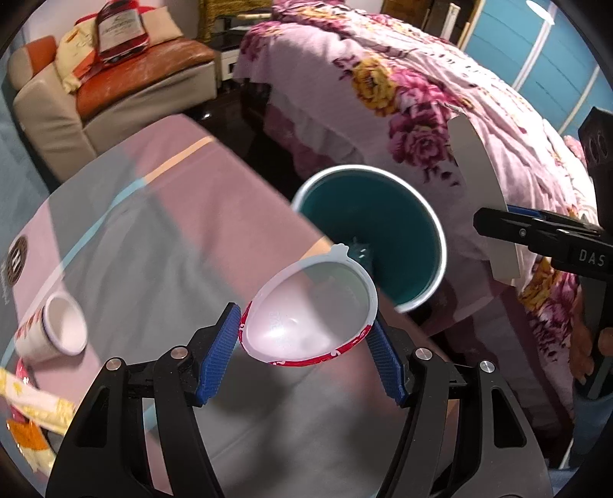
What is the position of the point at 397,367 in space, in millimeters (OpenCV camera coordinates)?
(33, 40, 68)

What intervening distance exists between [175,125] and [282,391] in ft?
1.219

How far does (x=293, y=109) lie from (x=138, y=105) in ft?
2.312

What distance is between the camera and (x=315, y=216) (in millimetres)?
397

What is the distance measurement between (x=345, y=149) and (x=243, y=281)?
0.418m

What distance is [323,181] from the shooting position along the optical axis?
1.117 ft

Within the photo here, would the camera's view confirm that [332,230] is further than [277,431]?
Yes

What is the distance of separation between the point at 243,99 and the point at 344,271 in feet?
2.982

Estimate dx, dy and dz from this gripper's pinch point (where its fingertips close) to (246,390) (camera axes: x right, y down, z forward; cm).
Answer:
(-4.2, 7.7, 2.8)

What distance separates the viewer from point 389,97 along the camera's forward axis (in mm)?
335

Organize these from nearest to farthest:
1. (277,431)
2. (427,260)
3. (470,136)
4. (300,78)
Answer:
(470,136) → (277,431) → (427,260) → (300,78)

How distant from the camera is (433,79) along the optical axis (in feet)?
1.049

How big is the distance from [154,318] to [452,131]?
0.876 feet

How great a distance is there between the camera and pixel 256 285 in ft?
0.650

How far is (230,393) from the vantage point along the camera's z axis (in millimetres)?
156

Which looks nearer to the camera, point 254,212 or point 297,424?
point 297,424

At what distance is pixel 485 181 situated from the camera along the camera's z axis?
0.361ft

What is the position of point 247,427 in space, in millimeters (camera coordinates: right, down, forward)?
(-41, 141, 144)

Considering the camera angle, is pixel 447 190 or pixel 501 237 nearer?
pixel 501 237

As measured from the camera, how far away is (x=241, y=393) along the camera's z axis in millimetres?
157

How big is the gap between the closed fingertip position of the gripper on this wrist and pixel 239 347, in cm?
7.9

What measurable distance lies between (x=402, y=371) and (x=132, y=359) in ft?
0.685

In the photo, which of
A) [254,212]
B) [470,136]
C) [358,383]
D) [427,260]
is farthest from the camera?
[427,260]

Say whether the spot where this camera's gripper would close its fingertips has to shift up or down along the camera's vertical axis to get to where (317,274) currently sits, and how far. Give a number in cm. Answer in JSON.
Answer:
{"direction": "up", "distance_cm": 2.1}

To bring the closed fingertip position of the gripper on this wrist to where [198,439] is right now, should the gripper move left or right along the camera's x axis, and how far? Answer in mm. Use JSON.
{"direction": "left", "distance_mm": 25}

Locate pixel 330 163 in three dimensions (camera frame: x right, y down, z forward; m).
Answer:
(0.079, -0.220, 0.574)

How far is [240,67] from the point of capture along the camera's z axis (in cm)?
54.4
